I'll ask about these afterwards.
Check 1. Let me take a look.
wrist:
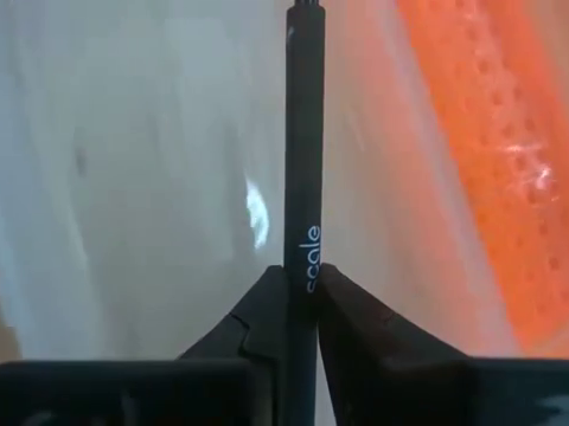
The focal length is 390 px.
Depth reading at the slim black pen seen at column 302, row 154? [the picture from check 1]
Looking through the camera, the slim black pen seen at column 302, row 154 is about 9.8 centimeters away.
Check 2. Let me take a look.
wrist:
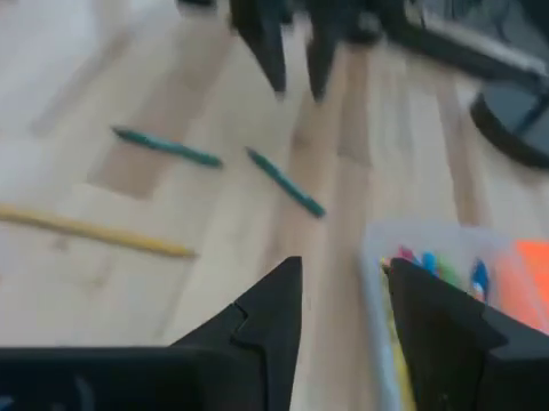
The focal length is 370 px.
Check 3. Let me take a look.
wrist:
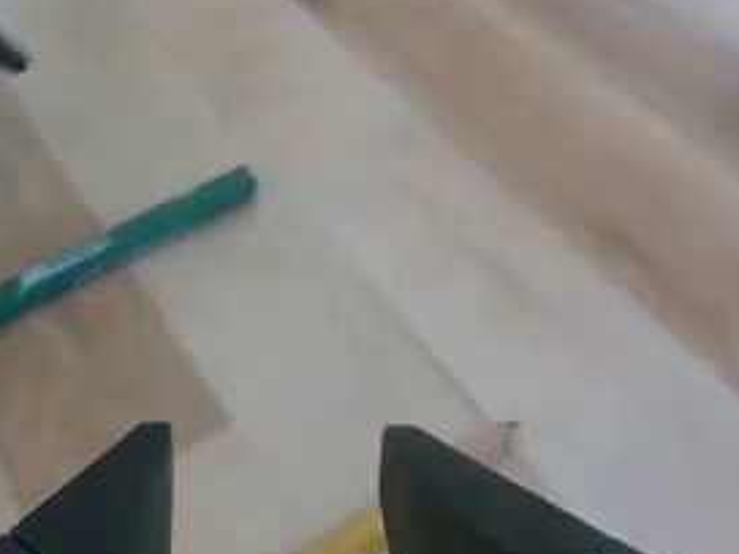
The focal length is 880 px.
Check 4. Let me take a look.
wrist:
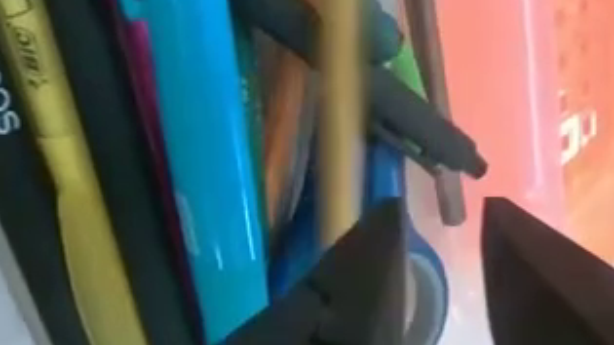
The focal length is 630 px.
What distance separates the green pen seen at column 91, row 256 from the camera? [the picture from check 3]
The distance between the camera and the green pen seen at column 91, row 256 comes out to 19.9 centimeters.
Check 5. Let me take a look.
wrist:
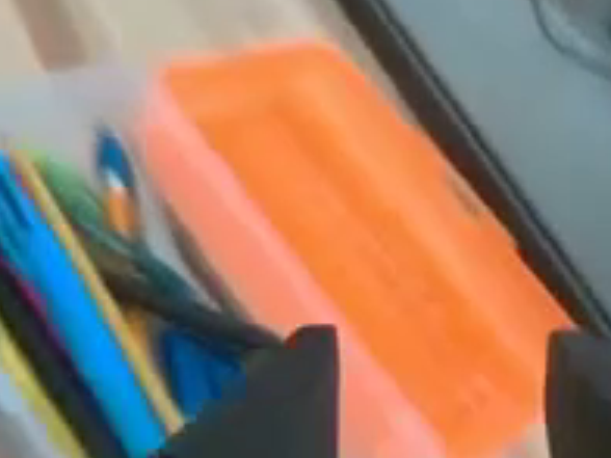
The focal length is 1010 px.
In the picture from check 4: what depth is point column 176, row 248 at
The range from the camera to point column 176, row 248 is 12.3 centimeters.
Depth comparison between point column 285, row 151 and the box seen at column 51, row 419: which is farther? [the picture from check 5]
As for point column 285, row 151 and the box seen at column 51, row 419, the farther away is point column 285, row 151.
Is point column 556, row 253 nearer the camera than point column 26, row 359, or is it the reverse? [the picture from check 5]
Between point column 26, row 359 and point column 556, row 253, the nearer to the camera turns out to be point column 26, row 359.
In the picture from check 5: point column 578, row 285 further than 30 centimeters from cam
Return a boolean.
true
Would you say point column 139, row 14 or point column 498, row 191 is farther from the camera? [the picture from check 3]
Of point column 139, row 14 and point column 498, row 191, the one with the larger depth is point column 139, row 14.
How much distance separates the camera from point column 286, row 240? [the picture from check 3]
Along the camera's viewing axis, point column 286, row 240 is 21.1 centimeters out.
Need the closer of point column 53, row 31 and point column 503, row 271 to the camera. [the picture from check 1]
From the camera's viewpoint, the closer of point column 53, row 31 and point column 503, row 271 is point column 53, row 31.
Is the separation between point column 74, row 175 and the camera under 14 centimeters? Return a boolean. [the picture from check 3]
false
